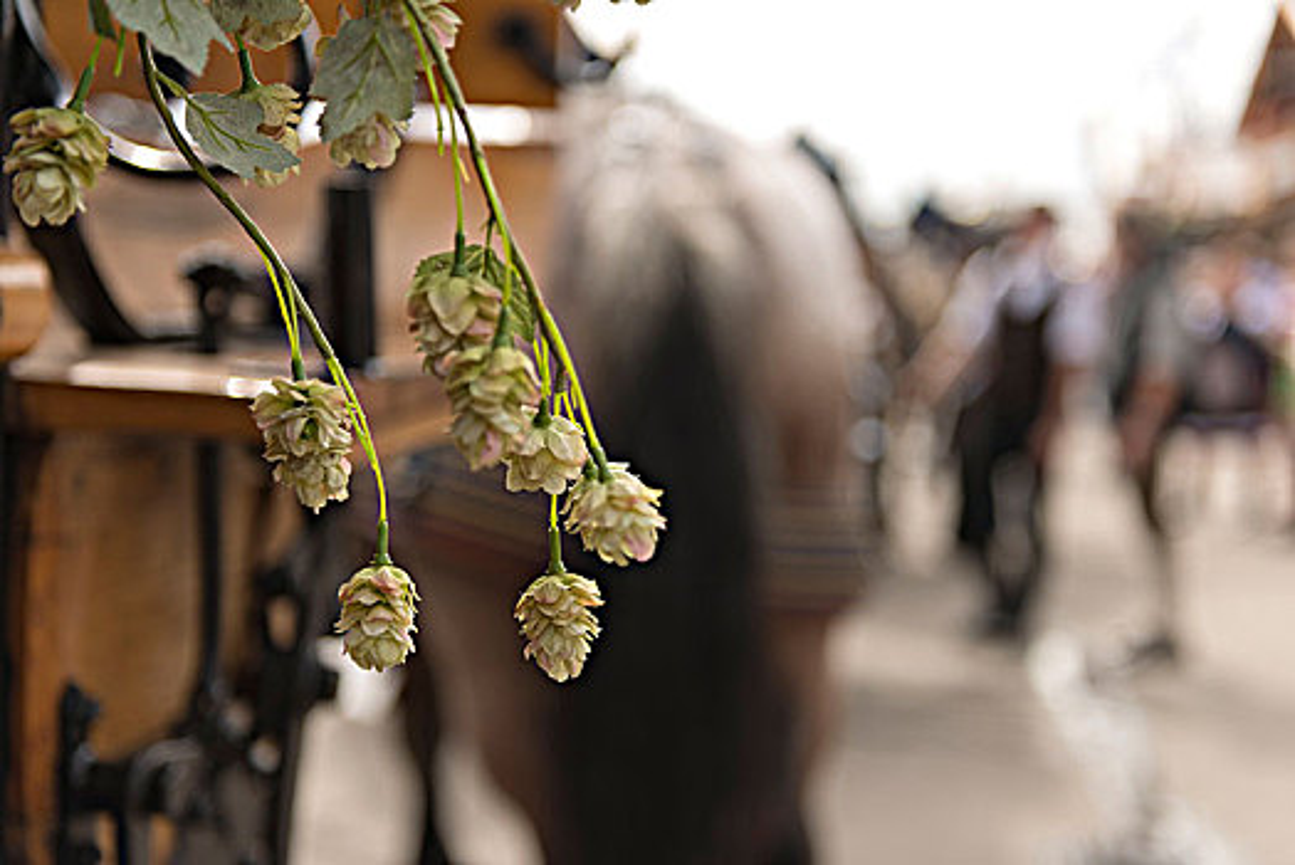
Find the distance between the hop cone seen at <307, 438> and the camera. I'd say 67.3 cm.
Roughly how far is the hop vine stem seen at <282, 273> from the hop cone seen at <307, 438> in the actual scene? About 7.3 cm.
Distance, the point at <292, 455> to the point at <480, 421>? Roughly 8.2 cm.
What's the range from the camera to the point at <404, 43>? Roughly 66.5 cm.
is the hop vine stem seen at <282, 273> further away than 30 cm from cam Yes.
Checking: how far is the green leaf seen at <364, 75> from my camera right now? Estimated at 66.2 cm.
